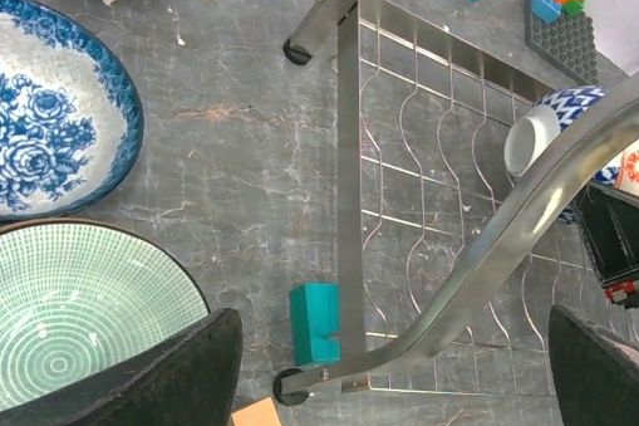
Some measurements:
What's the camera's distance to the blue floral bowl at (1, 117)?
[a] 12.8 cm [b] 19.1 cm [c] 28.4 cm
c
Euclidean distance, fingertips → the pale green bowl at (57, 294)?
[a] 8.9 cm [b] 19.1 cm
b
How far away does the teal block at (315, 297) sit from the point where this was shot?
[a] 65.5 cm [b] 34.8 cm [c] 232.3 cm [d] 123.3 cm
b
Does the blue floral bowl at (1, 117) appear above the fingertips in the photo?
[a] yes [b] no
a
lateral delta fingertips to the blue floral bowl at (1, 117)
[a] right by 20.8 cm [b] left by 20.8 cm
b
